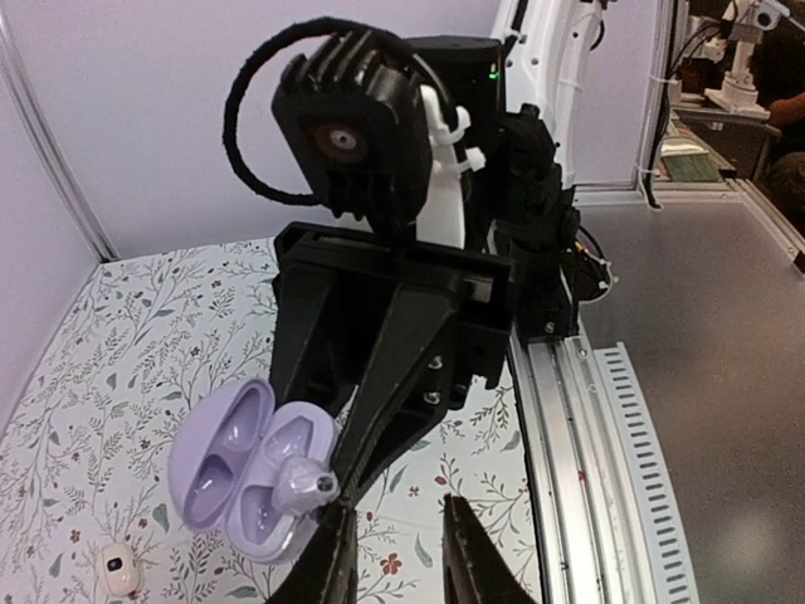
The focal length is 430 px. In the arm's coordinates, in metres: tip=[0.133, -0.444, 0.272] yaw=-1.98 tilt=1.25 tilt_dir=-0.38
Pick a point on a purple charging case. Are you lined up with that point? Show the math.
Purple charging case: pixel (239, 452)
Where the gripper would land if lowered straight down: below the image
Error right in the image ≈ -0.045 m
Error up in the image ≈ 0.016 m
Image right, in the arm's axes = (cos(yaw), sin(yaw)) = (cos(-1.98), sin(-1.98)) = (-0.398, -0.917)
Image up, in the arm's axes = (-sin(yaw), cos(yaw)) = (0.917, -0.398)
Move = error right × image right + error up × image up = -0.045 × (-0.398, -0.917) + 0.016 × (0.917, -0.398) = (0.033, 0.035) m
Target = tip + move = (0.133, -0.444) + (0.033, 0.035) = (0.166, -0.409) m
Distance to move = √(0.033² + 0.035²) = 0.048 m
Lined up (within 0.02 m)? 0.048 ≥ 0.02, so no
